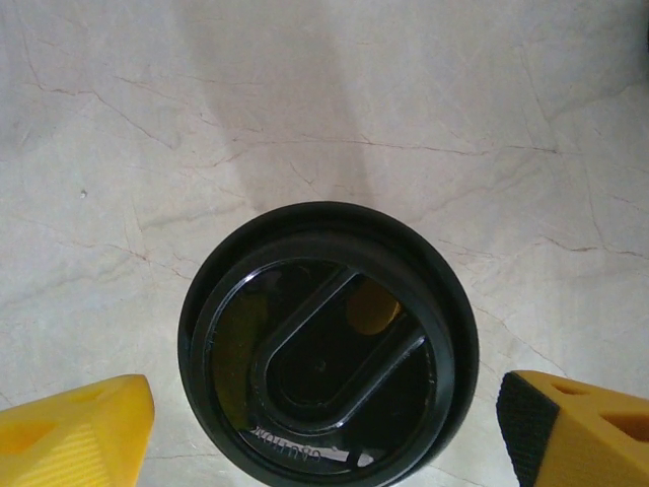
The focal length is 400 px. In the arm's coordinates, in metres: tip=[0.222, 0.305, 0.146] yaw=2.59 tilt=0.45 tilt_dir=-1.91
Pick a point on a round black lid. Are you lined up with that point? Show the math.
Round black lid: pixel (327, 346)
Where the gripper would land: (331, 371)
Error right in the image: about -0.002 m
Error up in the image: about 0.007 m
Image right, in the arm's axes = (cos(yaw), sin(yaw)) = (cos(2.59), sin(2.59)) = (-0.852, 0.524)
Image up, in the arm's axes = (-sin(yaw), cos(yaw)) = (-0.524, -0.852)
Move = error right * image right + error up * image up = -0.002 * (-0.852, 0.524) + 0.007 * (-0.524, -0.852) = (-0.002, -0.007) m
Target = tip + move = (0.222, 0.305) + (-0.002, -0.007) = (0.220, 0.298) m
Length of the move = sqrt((-0.002)^2 + (-0.007)^2) = 0.007 m
Lined up (within 0.02 m)? 0.007 < 0.02, so yes
